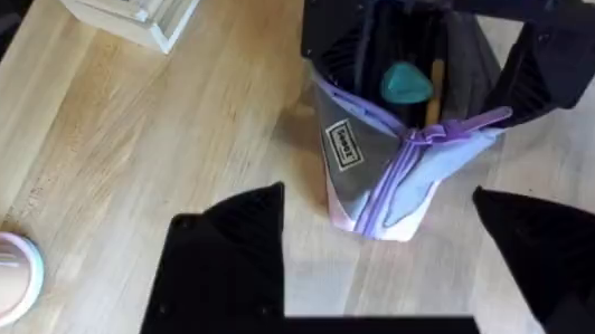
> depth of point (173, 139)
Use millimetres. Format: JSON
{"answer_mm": 387}
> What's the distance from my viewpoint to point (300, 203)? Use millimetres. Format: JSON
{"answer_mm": 360}
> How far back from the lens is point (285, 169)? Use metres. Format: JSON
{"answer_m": 0.370}
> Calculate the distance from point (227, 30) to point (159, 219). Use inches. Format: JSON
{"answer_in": 7.9}
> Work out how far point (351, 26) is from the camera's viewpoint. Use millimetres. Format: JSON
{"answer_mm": 295}
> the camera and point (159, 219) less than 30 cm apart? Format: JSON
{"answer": false}
